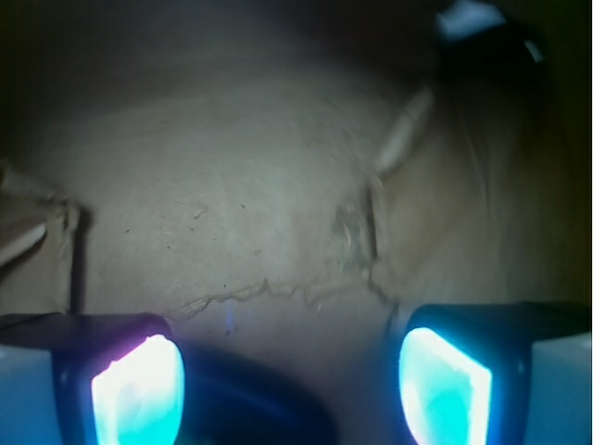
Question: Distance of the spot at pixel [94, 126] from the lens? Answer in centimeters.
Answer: 9.9 centimeters

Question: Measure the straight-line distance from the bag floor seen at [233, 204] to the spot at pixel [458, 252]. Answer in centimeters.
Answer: 8.5 centimeters

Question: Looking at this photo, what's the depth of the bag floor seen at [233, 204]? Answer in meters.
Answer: 0.106 meters

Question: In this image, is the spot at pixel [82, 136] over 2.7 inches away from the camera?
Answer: yep

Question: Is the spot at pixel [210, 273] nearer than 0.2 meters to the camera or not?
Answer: yep

